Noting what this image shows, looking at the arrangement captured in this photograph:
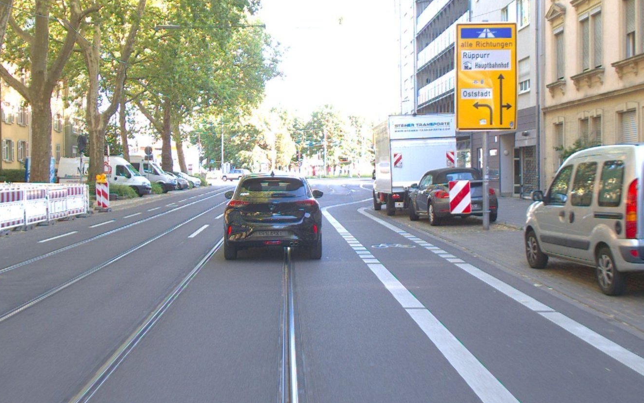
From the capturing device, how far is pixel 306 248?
528 inches

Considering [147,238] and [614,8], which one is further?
[614,8]

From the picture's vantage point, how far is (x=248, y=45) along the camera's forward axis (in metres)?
70.2

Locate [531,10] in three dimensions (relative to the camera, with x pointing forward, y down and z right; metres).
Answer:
(33.71, -7.81, 9.01)

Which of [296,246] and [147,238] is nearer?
[296,246]

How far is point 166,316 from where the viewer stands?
853cm

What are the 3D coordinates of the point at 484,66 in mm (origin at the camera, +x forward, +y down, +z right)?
(19094, -3116, 3936)

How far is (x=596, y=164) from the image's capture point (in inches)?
402

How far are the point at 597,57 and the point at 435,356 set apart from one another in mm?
23121

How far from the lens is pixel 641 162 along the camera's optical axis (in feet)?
30.4

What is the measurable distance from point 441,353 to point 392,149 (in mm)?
18782

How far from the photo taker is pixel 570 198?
10.9 meters

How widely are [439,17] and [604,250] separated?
48.9 meters

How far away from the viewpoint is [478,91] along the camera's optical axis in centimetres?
1912

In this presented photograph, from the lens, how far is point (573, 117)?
29.3 m

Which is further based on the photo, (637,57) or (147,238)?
(637,57)

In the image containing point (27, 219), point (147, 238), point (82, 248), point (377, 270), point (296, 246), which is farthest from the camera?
point (27, 219)

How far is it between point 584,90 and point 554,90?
315 centimetres

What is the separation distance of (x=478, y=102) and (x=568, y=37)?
40.3 feet

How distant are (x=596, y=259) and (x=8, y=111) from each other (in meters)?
60.8

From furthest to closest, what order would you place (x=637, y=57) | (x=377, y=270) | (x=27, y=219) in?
(x=637, y=57)
(x=27, y=219)
(x=377, y=270)

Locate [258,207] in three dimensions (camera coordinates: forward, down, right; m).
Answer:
(12.88, 0.09, -1.04)

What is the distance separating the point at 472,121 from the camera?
1919cm
